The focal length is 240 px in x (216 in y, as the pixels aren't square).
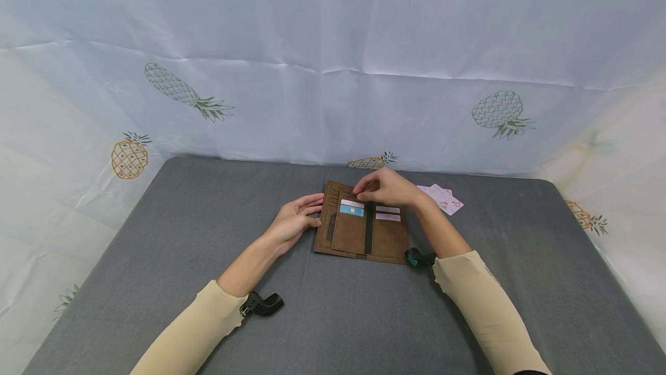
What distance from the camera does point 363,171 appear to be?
63.8cm

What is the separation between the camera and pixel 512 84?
16.30 inches

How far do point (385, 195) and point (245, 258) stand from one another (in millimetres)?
271

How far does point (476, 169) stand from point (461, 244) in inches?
13.44

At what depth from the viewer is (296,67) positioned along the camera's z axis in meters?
0.392

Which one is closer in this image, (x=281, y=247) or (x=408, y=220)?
(x=281, y=247)

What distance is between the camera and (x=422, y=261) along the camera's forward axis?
425mm

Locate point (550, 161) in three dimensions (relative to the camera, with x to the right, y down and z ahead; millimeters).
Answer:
(529, -68, 584)

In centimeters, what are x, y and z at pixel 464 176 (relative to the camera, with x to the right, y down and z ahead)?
(34.3, -3.0, 62.6)

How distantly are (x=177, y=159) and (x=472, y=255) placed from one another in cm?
69.0

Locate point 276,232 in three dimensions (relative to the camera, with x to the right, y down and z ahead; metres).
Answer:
(-0.097, 0.086, 0.410)

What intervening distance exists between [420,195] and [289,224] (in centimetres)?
23.8

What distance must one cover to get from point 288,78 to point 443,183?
1.485ft

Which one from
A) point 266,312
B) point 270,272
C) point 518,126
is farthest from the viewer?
point 518,126

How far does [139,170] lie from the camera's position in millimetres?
619

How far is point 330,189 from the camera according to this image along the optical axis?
1.794 feet

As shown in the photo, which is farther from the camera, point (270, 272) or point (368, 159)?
point (368, 159)

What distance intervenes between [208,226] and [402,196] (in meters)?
0.399

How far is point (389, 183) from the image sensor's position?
445mm

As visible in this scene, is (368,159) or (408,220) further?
(368,159)

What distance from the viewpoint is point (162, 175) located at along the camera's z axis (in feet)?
1.917

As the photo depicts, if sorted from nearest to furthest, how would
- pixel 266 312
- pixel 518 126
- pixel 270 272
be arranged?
pixel 266 312, pixel 270 272, pixel 518 126

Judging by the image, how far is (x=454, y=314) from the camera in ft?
1.386
